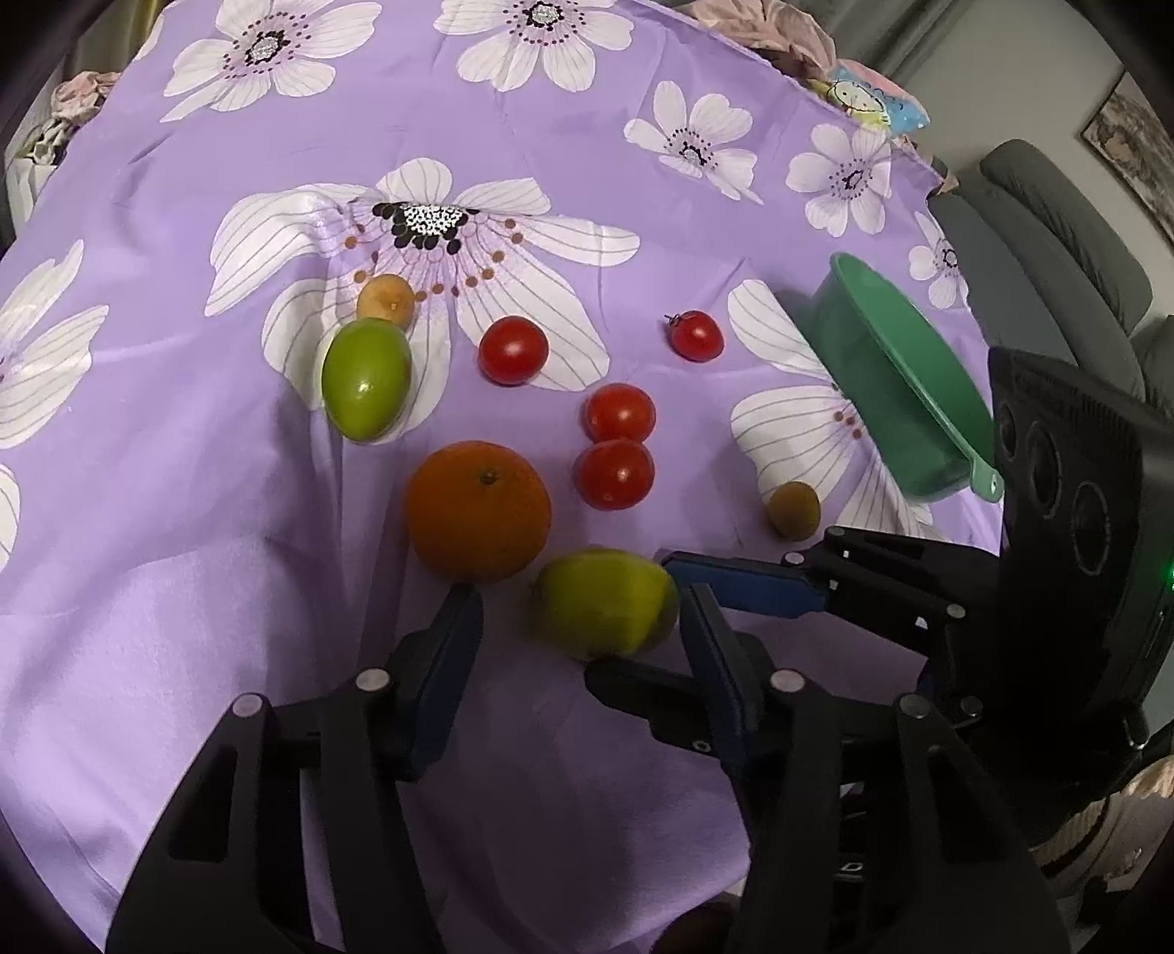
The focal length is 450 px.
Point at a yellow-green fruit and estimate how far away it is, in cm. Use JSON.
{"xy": [602, 602], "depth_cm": 11.8}
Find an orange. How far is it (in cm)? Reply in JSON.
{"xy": [478, 511], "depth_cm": 11.5}
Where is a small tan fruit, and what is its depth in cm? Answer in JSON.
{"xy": [386, 299], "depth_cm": 15.8}
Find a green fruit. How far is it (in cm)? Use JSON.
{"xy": [365, 380], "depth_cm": 12.9}
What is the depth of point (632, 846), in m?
0.10
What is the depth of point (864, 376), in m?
0.22
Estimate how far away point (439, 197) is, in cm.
22.9
